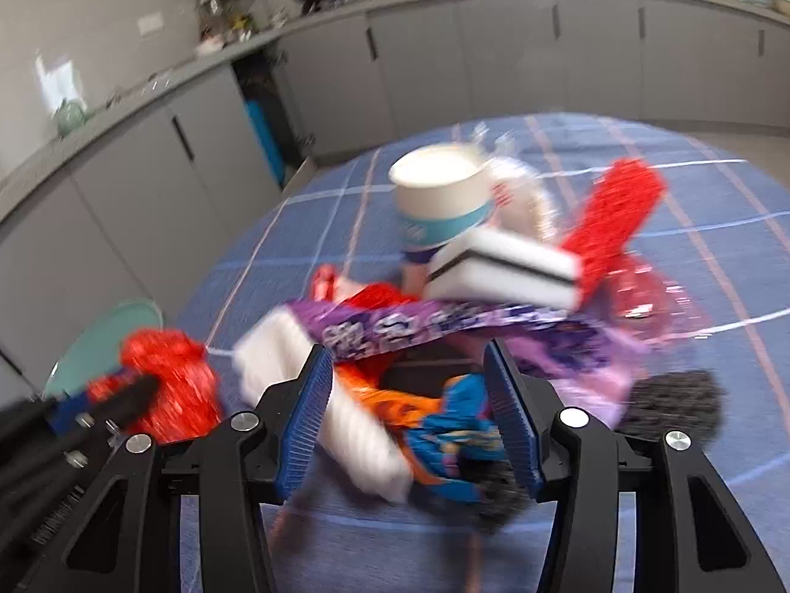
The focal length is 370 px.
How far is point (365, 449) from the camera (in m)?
0.128
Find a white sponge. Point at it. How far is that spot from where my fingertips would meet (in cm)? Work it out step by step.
Where the fingertips would meet: at (405, 359), depth ≈ 12.9 cm
White sponge: at (489, 265), depth ≈ 14.3 cm
Forward = object depth - fingertip depth = 14.3 - 12.9 = 1.4 cm
Right of the fingertips ≈ 3.3 cm
Down from the fingertips ≈ -3.3 cm
Total distance = √(forward² + right² + down²) = √(1.4² + 3.3² + (-3.3)²) = 4.9 cm
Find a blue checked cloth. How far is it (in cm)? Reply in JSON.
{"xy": [376, 551], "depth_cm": 12.3}
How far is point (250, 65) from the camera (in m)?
1.535
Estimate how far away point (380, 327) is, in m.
0.170
